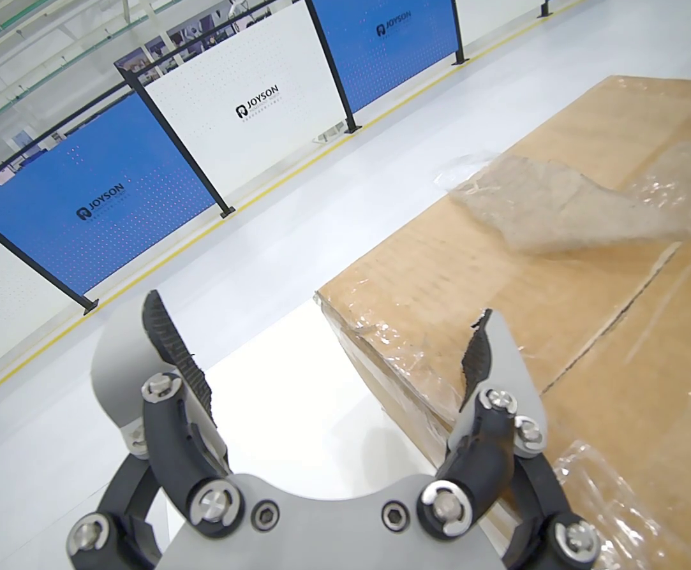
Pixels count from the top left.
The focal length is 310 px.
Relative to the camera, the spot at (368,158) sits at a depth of 2.3 meters.
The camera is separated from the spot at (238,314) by 1.6 meters.
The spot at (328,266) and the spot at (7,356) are 2.8 meters apart.
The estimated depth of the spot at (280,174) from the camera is 2.8 meters.
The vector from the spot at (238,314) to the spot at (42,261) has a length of 1.8 meters.
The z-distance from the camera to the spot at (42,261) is 2.1 meters.
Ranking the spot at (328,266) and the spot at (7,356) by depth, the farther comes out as the spot at (7,356).
